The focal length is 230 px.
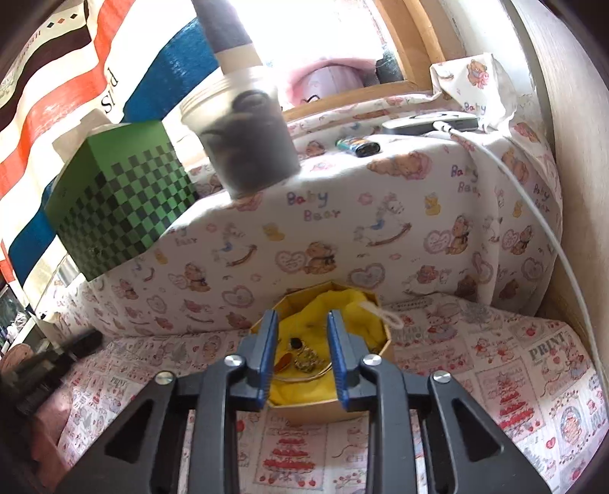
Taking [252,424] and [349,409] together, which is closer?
[349,409]

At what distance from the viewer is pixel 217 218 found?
187mm

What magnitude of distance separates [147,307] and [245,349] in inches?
10.39

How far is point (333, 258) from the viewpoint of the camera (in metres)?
0.202

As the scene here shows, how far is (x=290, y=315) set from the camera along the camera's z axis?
8.61 inches

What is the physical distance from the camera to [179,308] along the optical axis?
0.853 ft

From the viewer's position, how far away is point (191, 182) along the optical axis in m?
0.278

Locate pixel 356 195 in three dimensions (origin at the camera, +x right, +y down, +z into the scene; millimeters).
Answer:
(38, -43, 160)

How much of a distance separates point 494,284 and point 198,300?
1.023 ft

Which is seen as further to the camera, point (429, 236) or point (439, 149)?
point (429, 236)

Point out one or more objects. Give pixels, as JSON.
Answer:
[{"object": "octagonal box", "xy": [327, 342]}]

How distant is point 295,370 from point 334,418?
54mm

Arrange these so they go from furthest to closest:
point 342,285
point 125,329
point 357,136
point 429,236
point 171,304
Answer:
point 125,329, point 171,304, point 357,136, point 342,285, point 429,236

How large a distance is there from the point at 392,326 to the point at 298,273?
0.321 ft

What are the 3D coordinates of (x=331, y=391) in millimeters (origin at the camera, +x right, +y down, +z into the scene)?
(19, 88, 133)

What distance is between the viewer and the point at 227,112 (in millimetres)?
151

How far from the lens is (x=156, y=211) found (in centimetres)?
20.7

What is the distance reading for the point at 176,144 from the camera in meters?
0.247
